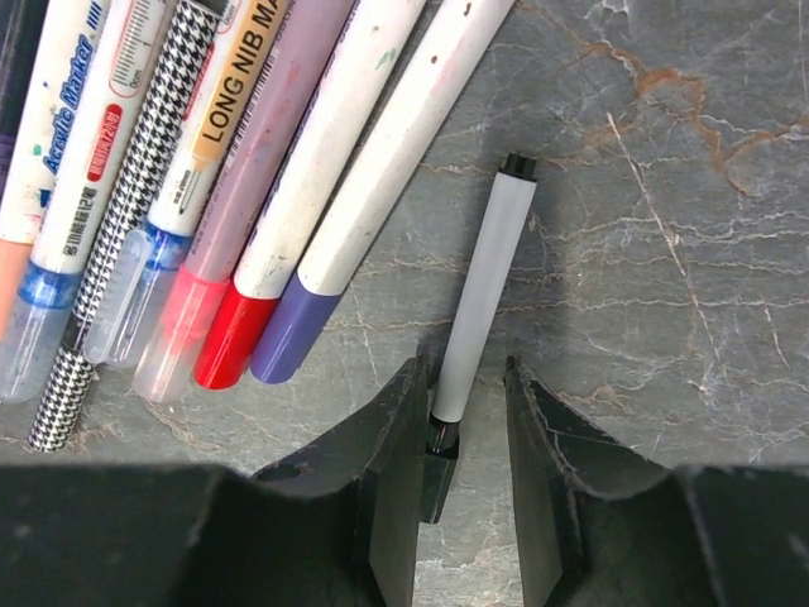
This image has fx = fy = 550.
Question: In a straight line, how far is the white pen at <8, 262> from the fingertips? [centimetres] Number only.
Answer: 11.8

